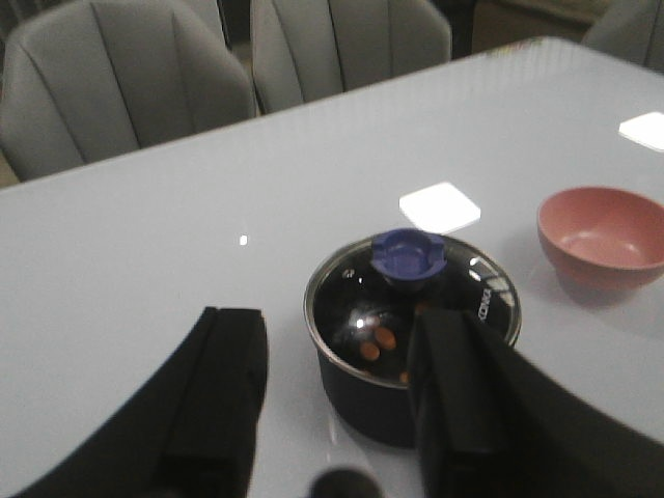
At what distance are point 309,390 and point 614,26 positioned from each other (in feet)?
3.185

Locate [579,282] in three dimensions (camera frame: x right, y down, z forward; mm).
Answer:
(240, 55, 498)

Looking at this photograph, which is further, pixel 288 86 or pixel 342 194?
pixel 288 86

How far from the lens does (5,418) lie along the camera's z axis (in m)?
0.469

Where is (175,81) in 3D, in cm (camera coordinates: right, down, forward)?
(-33.4, -30.7, 108.8)

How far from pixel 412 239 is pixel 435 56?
90.6cm

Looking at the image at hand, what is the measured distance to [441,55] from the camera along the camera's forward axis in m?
1.192

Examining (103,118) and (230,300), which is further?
(103,118)

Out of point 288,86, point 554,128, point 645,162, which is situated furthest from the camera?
point 288,86

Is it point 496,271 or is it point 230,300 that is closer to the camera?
point 496,271

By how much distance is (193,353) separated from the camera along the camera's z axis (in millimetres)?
94

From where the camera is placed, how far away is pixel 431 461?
0.296ft

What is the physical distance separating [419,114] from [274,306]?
486 millimetres

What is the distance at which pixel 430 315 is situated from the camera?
108 mm

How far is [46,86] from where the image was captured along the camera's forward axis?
3.248ft

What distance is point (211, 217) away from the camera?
0.696 meters

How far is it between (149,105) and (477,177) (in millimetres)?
741

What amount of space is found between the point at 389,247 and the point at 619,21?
0.907 metres

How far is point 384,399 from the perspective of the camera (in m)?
0.371

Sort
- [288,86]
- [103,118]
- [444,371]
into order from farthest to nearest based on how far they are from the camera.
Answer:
[288,86], [103,118], [444,371]

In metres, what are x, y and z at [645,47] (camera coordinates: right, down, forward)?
(0.630, -0.360, 1.031)

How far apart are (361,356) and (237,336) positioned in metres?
0.301

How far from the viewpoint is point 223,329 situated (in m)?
0.101
